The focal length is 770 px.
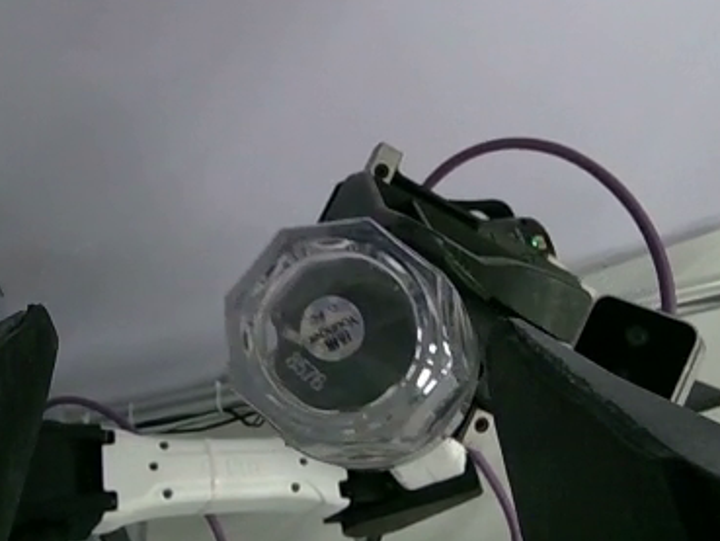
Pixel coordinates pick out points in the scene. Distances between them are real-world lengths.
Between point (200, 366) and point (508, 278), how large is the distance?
71.1 centimetres

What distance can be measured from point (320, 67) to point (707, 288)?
0.573 metres

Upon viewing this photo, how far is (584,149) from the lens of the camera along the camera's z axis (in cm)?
82.1

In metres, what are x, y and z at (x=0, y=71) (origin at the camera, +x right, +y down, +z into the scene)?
(-0.307, -0.170, 0.623)

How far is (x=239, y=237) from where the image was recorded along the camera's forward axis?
798 millimetres

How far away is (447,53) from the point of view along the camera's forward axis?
27.87 inches

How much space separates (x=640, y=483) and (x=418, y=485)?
0.532 meters

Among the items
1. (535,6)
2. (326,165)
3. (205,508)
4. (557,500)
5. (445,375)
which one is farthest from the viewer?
(326,165)

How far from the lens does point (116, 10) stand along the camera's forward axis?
24.06 inches

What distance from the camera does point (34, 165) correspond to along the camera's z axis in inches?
27.14

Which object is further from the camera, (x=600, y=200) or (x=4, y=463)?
(x=600, y=200)

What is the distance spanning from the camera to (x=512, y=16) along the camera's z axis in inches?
27.50

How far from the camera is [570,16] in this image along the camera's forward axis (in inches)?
28.06

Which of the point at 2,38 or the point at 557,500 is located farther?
the point at 2,38

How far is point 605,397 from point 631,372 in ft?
0.718

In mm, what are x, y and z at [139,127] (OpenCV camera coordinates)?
(-204, -132, 688)

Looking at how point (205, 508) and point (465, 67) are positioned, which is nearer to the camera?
point (205, 508)

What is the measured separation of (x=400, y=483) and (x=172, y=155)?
363 mm

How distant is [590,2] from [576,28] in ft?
0.084

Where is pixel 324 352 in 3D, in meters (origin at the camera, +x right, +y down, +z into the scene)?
(-0.007, 0.016, 0.155)

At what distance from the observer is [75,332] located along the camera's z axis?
0.841 metres

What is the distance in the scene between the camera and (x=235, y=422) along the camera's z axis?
0.903 m

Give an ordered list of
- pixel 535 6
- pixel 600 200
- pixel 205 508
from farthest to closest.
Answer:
pixel 600 200 → pixel 535 6 → pixel 205 508
